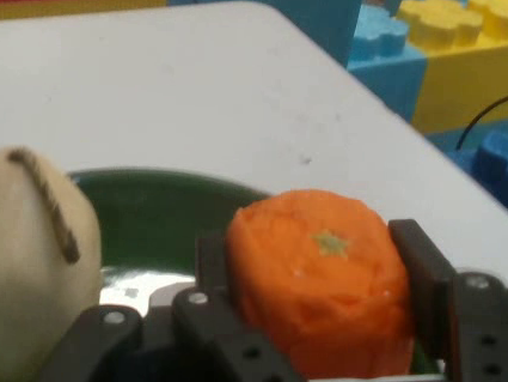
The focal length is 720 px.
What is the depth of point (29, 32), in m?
0.541
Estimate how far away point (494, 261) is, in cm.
37.0
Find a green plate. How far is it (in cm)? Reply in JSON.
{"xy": [152, 214], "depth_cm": 34.7}
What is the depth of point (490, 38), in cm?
122.0
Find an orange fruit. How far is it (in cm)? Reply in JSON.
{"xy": [318, 268], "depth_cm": 16.9}
